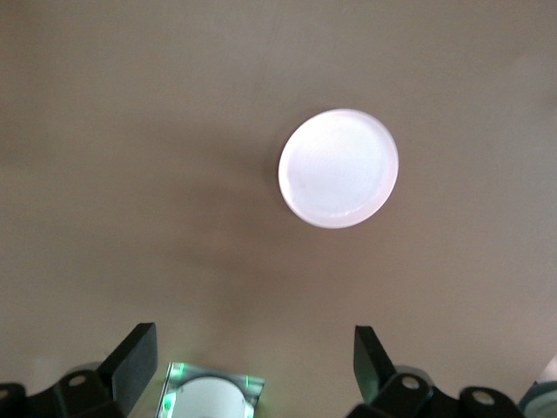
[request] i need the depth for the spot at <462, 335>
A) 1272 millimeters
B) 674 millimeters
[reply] B
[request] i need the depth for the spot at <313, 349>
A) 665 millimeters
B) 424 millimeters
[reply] A
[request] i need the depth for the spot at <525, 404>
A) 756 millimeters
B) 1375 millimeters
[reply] A
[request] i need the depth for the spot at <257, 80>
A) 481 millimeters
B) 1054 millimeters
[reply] A
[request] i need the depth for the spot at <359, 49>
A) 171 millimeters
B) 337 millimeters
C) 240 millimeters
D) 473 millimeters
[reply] D
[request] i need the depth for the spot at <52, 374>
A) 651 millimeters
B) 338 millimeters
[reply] A
